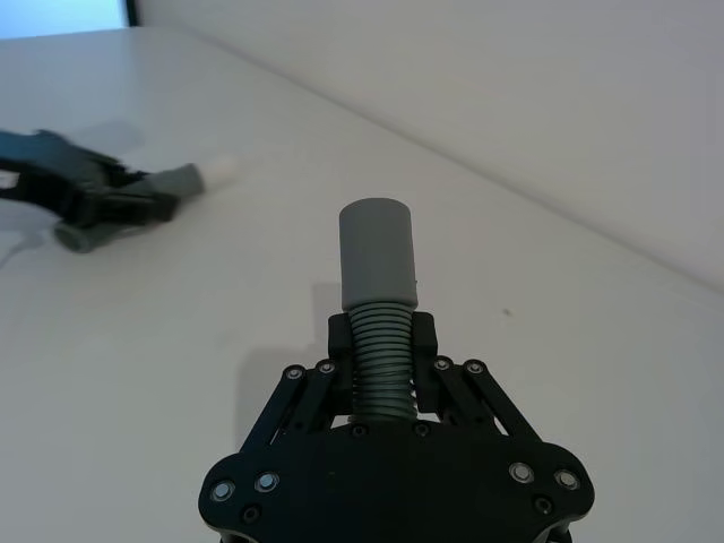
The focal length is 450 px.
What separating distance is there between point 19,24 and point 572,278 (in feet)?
2.667

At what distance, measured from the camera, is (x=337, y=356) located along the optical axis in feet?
0.527

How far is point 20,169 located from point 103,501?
0.196m

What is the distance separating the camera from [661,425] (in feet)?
0.979

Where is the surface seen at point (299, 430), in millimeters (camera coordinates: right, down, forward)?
(-19, 47, 130)

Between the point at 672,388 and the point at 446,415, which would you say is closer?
the point at 446,415

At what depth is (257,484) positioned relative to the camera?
105mm

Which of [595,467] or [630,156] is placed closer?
[595,467]

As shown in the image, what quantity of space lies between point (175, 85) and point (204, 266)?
33.8 cm

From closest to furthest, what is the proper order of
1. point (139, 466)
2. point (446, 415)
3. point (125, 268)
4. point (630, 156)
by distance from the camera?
point (446, 415) → point (139, 466) → point (125, 268) → point (630, 156)

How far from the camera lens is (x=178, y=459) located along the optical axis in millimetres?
224

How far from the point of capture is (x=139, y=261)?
315 millimetres

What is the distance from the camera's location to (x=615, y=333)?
352mm

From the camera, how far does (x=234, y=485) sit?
10.6 cm

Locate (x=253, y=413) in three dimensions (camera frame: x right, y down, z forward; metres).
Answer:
(-0.063, 0.081, 0.252)

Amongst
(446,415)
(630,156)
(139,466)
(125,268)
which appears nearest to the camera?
(446,415)

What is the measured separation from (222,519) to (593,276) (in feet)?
1.254

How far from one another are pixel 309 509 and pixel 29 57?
0.672 metres

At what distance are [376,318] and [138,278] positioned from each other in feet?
0.697

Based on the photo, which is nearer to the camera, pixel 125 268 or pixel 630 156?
pixel 125 268

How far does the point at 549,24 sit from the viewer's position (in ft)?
1.327

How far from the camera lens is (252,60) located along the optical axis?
2.132 feet

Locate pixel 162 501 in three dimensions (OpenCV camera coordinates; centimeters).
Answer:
(-9.6, 11.0, 21.0)
